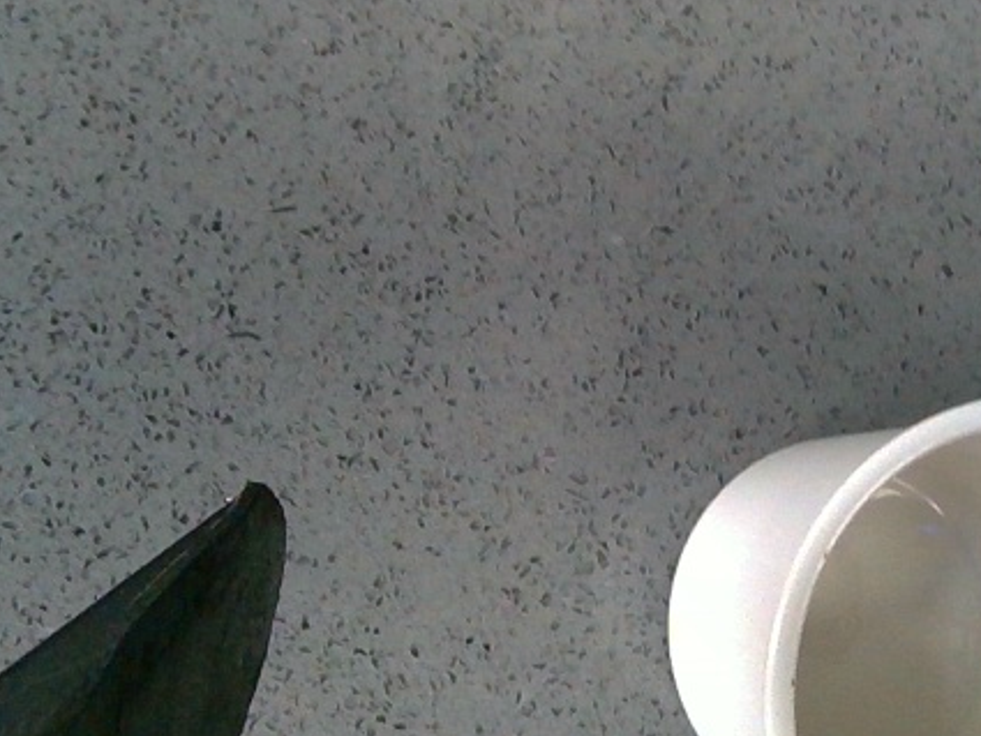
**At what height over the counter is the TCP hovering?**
I'd estimate 4.5 inches.

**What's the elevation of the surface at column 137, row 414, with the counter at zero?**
Its height is 0.0 inches.

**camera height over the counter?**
The camera is at 8.5 inches.

